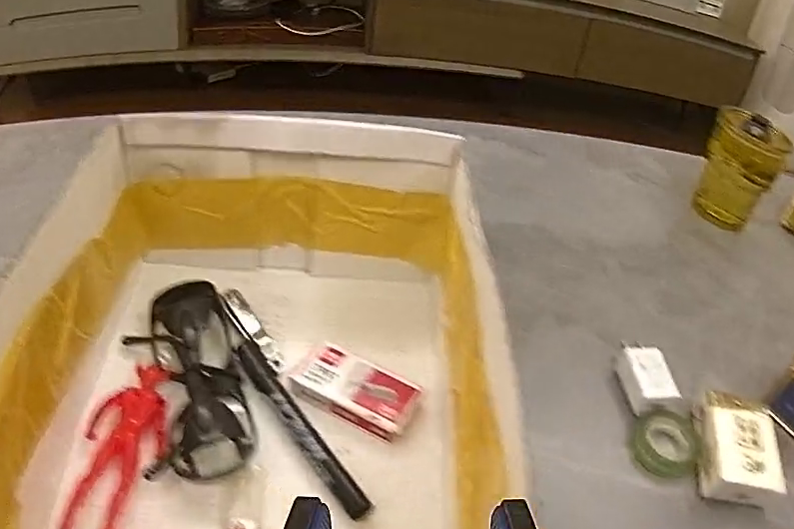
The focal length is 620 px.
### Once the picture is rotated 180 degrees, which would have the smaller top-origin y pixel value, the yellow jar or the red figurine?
the red figurine

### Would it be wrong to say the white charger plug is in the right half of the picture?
no

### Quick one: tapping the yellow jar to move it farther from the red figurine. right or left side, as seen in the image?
left

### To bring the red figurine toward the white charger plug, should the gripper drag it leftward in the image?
no

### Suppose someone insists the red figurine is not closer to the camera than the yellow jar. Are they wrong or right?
wrong

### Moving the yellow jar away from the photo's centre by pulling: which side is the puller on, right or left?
right

